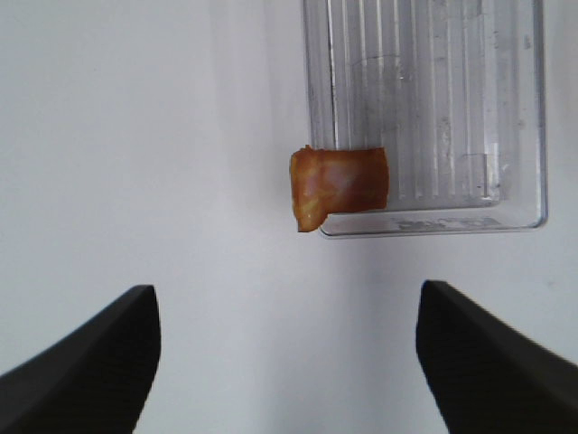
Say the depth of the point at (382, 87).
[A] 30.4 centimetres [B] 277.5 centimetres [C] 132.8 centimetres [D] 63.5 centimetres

A

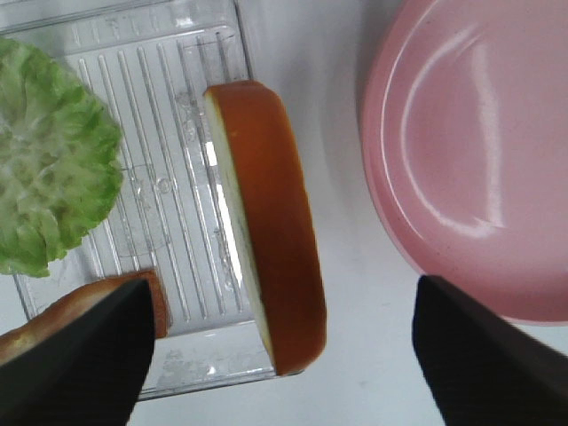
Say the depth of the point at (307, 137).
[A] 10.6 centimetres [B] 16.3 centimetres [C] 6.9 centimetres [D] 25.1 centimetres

D

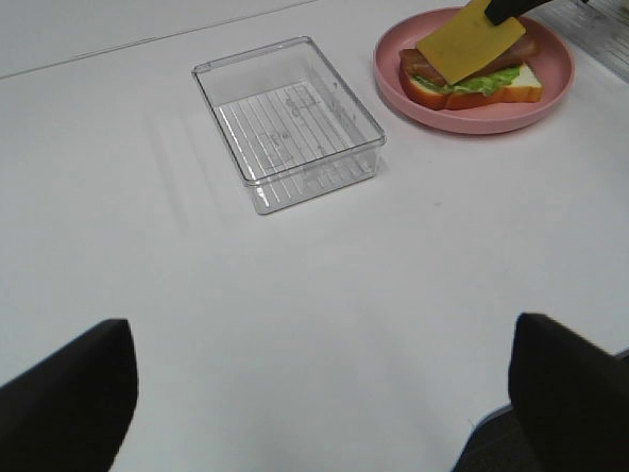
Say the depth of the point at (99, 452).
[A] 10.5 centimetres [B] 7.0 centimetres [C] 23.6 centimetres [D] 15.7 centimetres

A

